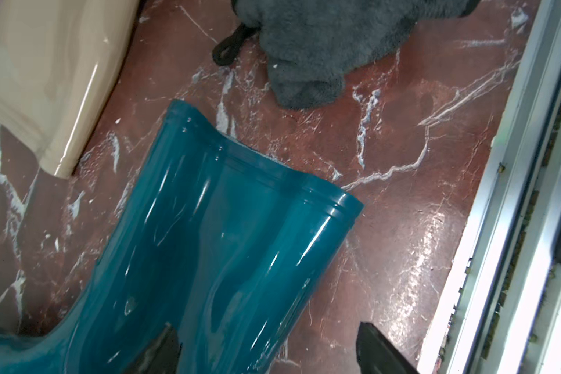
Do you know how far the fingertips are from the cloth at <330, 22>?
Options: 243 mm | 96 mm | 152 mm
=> 152 mm
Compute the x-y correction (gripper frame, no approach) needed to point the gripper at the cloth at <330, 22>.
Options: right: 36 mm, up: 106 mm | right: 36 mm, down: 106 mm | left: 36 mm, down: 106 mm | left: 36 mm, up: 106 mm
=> right: 36 mm, up: 106 mm
